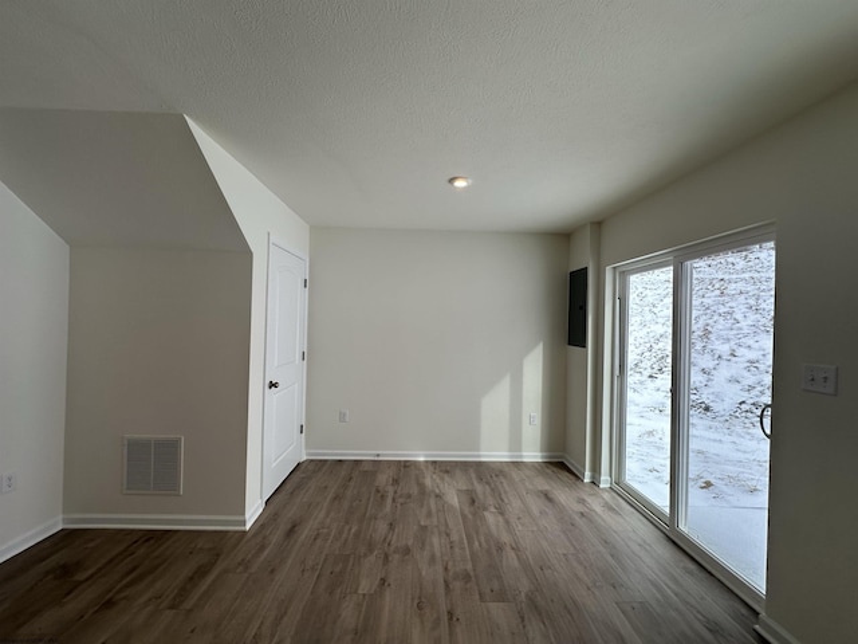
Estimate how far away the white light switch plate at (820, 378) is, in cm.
157.9
